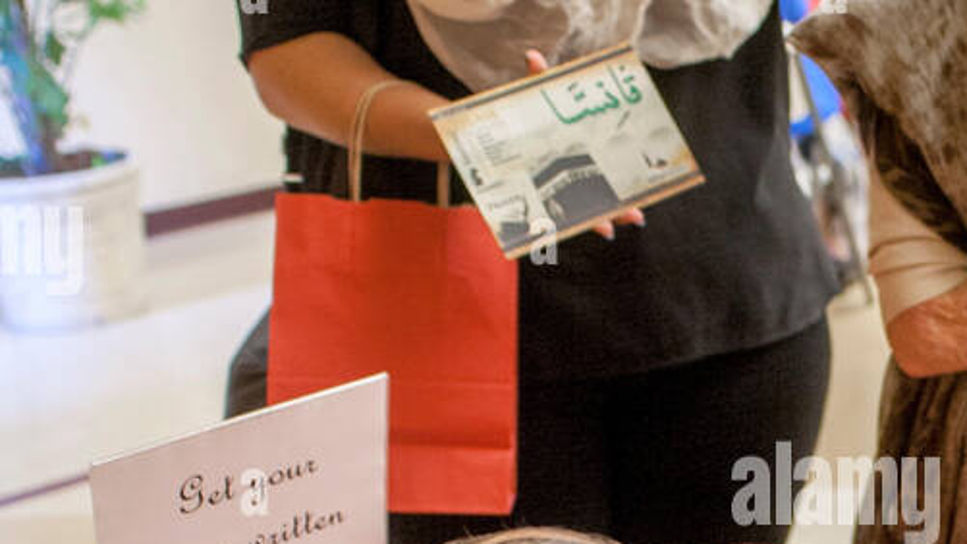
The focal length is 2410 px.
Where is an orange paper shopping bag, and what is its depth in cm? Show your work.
Pixel: (406, 334)
Edge pixels: (323, 193), (508, 508)
Apparent size = sqrt((508 - 323)^2 + (508 - 193)^2) = 365 px
True size: about 28.0 cm
Distance from the camera = focal length * true size / apparent size = 2410 * 28.0 / 365 = 184.9 cm
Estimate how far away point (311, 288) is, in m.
1.849
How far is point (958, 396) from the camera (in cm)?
200.5
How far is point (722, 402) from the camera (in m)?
2.066
